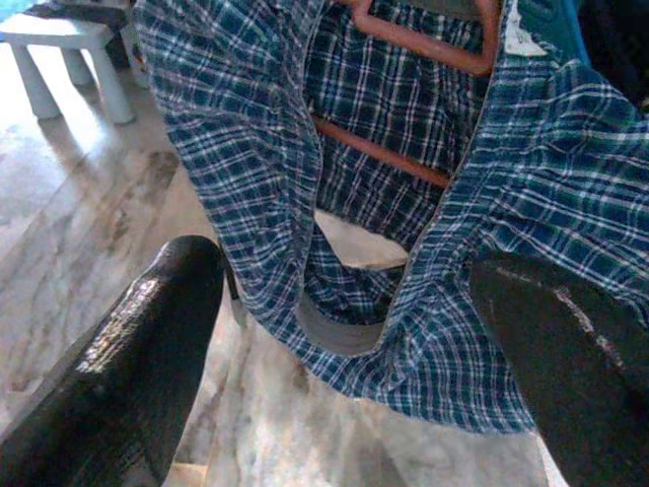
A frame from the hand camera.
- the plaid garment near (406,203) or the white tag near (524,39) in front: The white tag
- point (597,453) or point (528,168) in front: Point (597,453)
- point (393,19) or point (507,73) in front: Point (507,73)
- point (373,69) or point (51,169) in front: Point (373,69)
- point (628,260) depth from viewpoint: 15.3 cm
